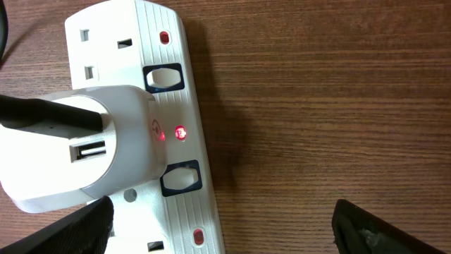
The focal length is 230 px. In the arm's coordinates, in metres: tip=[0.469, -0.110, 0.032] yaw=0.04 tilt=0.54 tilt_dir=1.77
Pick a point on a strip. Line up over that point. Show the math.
Strip: pixel (187, 211)
Where the gripper would land: (229, 192)
Error right in the image ≈ -0.020 m
Error up in the image ≈ -0.006 m
Image right, in the arm's axes = (cos(yaw), sin(yaw)) = (cos(0.04), sin(0.04)) = (0.999, 0.040)
Image up, in the arm's axes = (-sin(yaw), cos(yaw)) = (-0.040, 0.999)
Move = error right × image right + error up × image up = -0.020 × (0.999, 0.040) + (-0.006) × (-0.040, 0.999) = (-0.020, -0.007) m
Goal = tip + move = (0.469, -0.110) + (-0.020, -0.007) = (0.449, -0.117) m
Distance to move = √((-0.020)² + (-0.007)²) = 0.021 m
Lined up before moving (within 0.02 m)? 0.021 ≥ 0.02, so no
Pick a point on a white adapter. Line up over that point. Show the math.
White adapter: pixel (77, 152)
Where the gripper would land: (229, 192)
Error right in the image ≈ -0.056 m
Error up in the image ≈ 0.023 m
Image right, in the arm's axes = (cos(yaw), sin(yaw)) = (cos(0.04), sin(0.04)) = (0.999, 0.040)
Image up, in the arm's axes = (-sin(yaw), cos(yaw)) = (-0.040, 0.999)
Move = error right × image right + error up × image up = -0.056 × (0.999, 0.040) + 0.023 × (-0.040, 0.999) = (-0.057, 0.021) m
Goal = tip + move = (0.469, -0.110) + (-0.057, 0.021) = (0.412, -0.089) m
Distance to move = √((-0.057)² + 0.021²) = 0.061 m
Lined up before moving (within 0.02 m)? 0.061 ≥ 0.02, so no
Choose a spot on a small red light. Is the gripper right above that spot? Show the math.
Small red light: pixel (180, 132)
Where the gripper would land: (229, 192)
Error right in the image ≈ -0.025 m
Error up in the image ≈ 0.034 m
Image right, in the arm's axes = (cos(yaw), sin(yaw)) = (cos(0.04), sin(0.04)) = (0.999, 0.040)
Image up, in the arm's axes = (-sin(yaw), cos(yaw)) = (-0.040, 0.999)
Move = error right × image right + error up × image up = -0.025 × (0.999, 0.040) + 0.034 × (-0.040, 0.999) = (-0.026, 0.033) m
Goal = tip + move = (0.469, -0.110) + (-0.026, 0.033) = (0.443, -0.077) m
Distance to move = √((-0.026)² + 0.033²) = 0.042 m
Lined up (within 0.02 m)? 0.042 ≥ 0.02, so no
